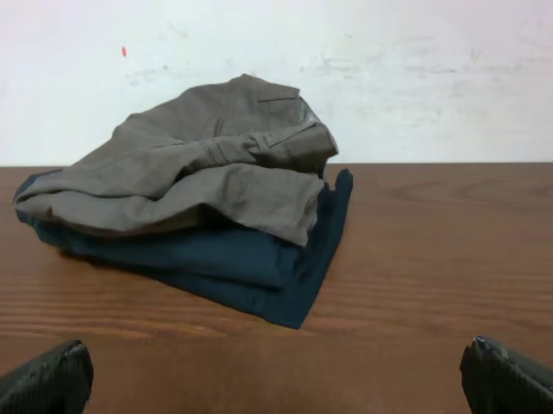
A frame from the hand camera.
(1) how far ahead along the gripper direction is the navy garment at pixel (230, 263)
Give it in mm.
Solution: roughly 199 millimetres
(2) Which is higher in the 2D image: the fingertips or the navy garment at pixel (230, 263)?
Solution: the navy garment at pixel (230, 263)
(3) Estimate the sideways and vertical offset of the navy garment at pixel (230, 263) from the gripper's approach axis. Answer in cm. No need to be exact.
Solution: left by 4 centimetres, then down by 10 centimetres
